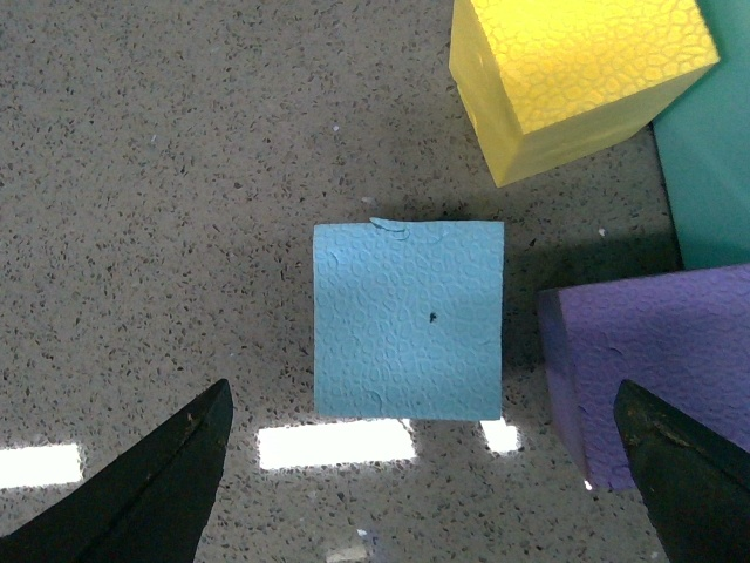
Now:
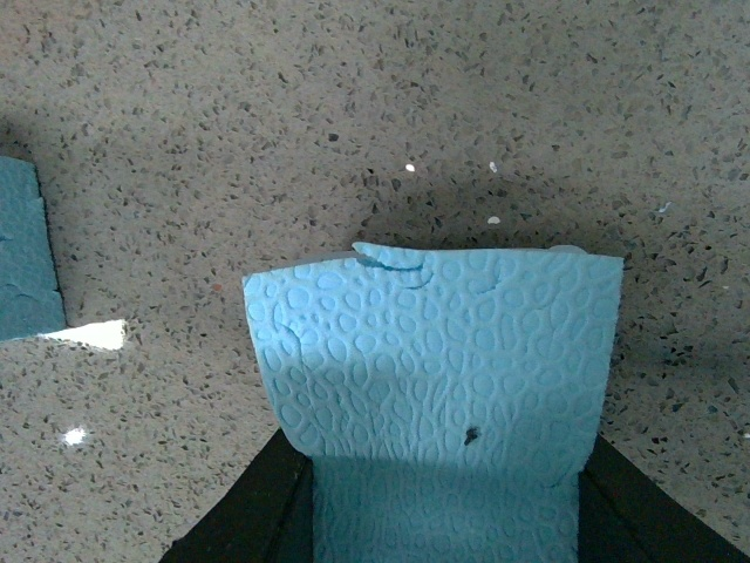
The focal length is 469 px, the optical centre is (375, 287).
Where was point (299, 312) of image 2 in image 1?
moved
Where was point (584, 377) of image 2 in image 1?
moved
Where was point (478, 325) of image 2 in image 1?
moved
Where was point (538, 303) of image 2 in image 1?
moved
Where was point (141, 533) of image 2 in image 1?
out of view
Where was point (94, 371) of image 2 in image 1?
out of view
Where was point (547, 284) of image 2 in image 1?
moved
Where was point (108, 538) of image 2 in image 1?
out of view
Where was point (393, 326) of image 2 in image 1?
moved
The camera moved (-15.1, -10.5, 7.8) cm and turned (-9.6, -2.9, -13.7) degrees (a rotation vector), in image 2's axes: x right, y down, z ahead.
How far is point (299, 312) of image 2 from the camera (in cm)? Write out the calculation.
In image 1: it moved, so can't triangulate
Depth by eye ≈ 7.5 cm
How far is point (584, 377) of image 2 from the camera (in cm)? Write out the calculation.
In image 1: it moved, so can't triangulate
Depth by eye ≈ 7.2 cm
